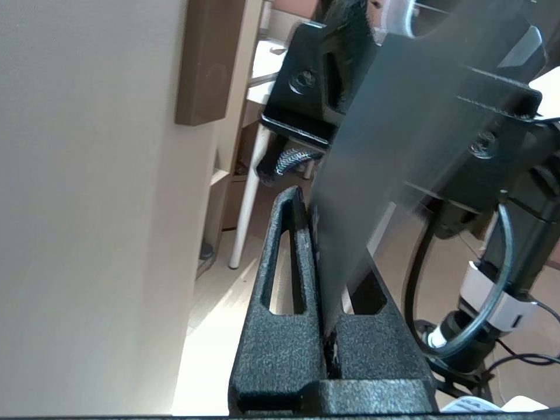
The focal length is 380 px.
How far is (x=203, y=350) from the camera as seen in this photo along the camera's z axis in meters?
1.23

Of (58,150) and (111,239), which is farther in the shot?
(111,239)

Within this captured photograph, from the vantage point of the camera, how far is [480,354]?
0.58m

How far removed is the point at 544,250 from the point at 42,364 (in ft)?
1.92

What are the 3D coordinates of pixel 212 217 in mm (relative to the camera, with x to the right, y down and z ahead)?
(-251, 31, 1436)

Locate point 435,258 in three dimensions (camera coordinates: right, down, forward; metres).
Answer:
(0.829, 0.259, 2.026)

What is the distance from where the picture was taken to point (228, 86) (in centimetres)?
44.3

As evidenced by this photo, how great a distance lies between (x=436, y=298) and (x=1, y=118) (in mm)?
1814

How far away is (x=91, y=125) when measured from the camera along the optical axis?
0.33m

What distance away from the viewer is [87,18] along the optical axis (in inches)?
11.01

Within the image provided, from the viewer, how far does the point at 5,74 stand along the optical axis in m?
0.25

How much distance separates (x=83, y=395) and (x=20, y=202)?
1.072 ft

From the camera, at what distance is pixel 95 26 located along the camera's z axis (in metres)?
0.29

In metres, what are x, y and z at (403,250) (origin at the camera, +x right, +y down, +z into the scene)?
(0.647, 0.212, 1.989)

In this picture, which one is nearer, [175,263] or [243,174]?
[175,263]

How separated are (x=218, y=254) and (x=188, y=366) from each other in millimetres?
539

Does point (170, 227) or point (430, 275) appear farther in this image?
point (430, 275)

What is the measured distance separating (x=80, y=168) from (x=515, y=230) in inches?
19.01

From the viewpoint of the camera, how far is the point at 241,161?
4.902 feet

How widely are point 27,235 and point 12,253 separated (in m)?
0.02

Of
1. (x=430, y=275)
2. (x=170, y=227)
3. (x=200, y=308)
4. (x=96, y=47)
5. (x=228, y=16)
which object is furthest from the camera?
(x=430, y=275)

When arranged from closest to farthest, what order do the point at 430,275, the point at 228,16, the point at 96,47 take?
the point at 96,47, the point at 228,16, the point at 430,275

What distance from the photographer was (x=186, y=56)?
1.235 feet
